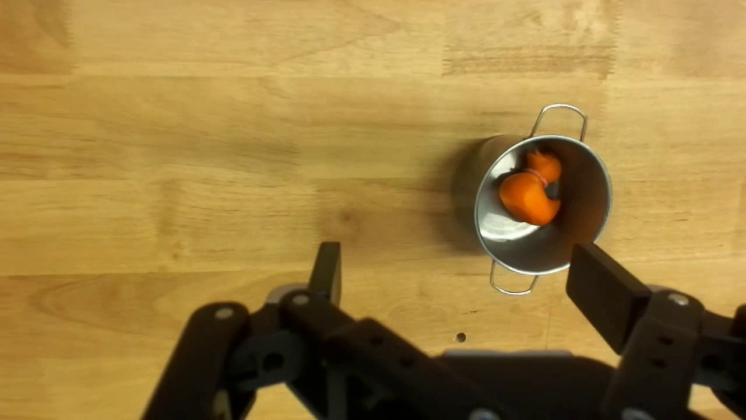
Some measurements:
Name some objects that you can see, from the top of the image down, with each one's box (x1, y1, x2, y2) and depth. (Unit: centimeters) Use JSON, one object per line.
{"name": "silver metal pot", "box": [473, 104, 612, 295], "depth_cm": 31.2}
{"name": "orange toy", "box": [499, 150, 562, 225], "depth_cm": 32.3}

